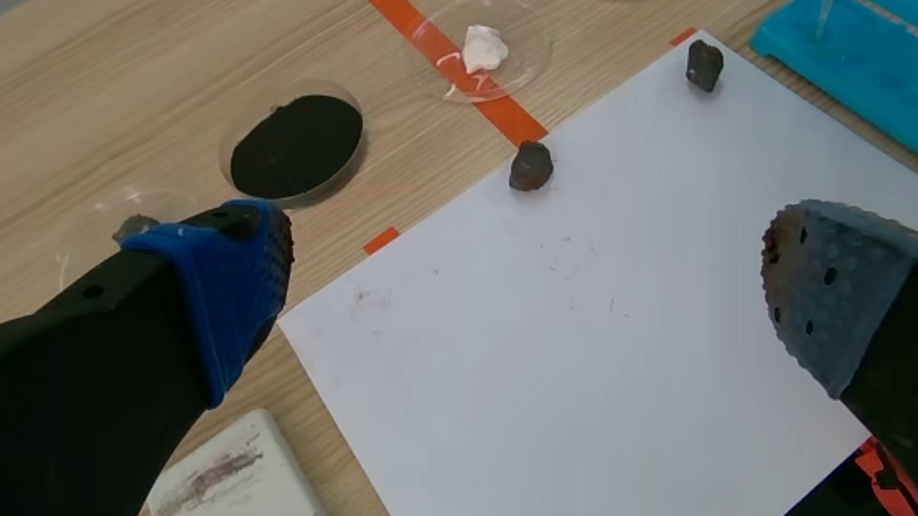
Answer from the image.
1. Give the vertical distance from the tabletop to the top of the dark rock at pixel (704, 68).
approximately 1.9 centimetres
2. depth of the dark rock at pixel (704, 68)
approximately 35.3 centimetres
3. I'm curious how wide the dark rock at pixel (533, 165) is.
approximately 2.2 centimetres
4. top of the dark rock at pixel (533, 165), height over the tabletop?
approximately 2.0 centimetres
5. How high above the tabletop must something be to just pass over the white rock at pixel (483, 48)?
approximately 1.6 centimetres
